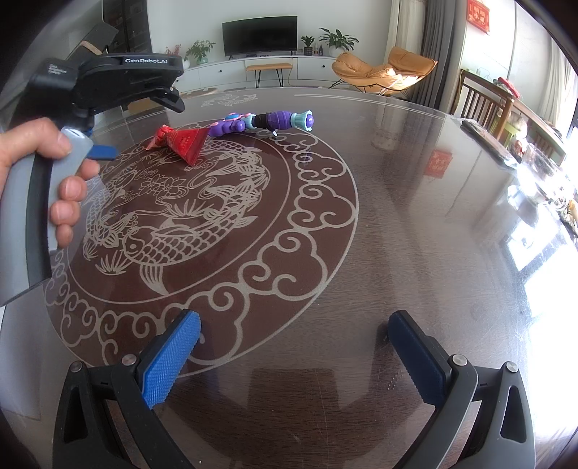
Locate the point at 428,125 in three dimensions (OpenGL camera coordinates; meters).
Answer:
(0.235, 0.211, -0.290)

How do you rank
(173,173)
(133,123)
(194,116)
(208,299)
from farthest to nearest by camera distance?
(133,123)
(194,116)
(173,173)
(208,299)

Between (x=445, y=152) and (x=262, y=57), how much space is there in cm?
256.5

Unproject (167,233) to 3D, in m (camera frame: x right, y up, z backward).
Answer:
(-0.093, 0.010, -0.145)

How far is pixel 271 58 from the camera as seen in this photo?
5.852ft

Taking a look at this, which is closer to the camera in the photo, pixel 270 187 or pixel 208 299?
pixel 208 299

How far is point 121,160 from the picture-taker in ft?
0.74

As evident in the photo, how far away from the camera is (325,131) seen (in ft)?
0.78

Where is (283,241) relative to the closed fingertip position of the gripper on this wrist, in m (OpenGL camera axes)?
(-0.007, 0.040, -0.012)

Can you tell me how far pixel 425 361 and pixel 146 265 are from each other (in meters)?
0.17

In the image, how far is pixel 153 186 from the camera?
18.1 centimetres

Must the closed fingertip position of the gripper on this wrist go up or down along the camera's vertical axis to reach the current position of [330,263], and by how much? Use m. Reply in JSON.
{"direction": "up", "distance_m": 0.027}

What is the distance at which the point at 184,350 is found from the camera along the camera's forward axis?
8.5 cm

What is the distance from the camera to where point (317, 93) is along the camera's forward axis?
35.0 centimetres

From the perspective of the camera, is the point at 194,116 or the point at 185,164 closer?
the point at 185,164

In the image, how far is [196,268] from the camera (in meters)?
0.13

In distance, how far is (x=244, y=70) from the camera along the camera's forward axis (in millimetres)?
1903

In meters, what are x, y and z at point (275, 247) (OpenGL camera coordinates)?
(-0.011, 0.000, -0.138)

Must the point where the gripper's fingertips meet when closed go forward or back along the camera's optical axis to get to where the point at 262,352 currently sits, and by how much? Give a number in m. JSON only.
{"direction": "back", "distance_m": 0.028}

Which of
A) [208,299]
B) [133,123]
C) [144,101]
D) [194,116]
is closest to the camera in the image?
[208,299]

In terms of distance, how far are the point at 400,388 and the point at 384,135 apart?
274 millimetres

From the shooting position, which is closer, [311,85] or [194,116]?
[194,116]

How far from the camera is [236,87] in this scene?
81.74 inches

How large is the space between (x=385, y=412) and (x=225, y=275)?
117 mm

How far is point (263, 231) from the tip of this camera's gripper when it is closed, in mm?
54

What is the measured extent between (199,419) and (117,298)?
9.5cm

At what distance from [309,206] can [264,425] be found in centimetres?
14.1
